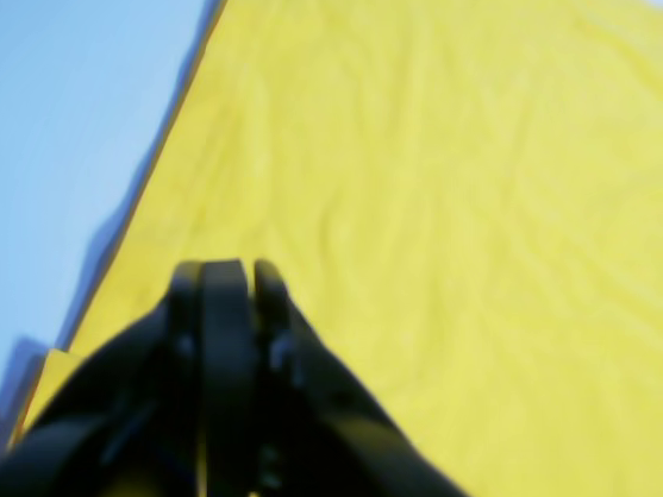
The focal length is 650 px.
the surface at x=389, y=153 → the surface at x=337, y=111 length	26mm
the surface at x=571, y=442 → the surface at x=461, y=212 length	98mm
the surface at x=633, y=69 → the surface at x=439, y=263 length	160mm
far object the surface at x=389, y=153 vs the surface at x=233, y=316	the surface at x=389, y=153
the surface at x=337, y=111 camera depth	257mm
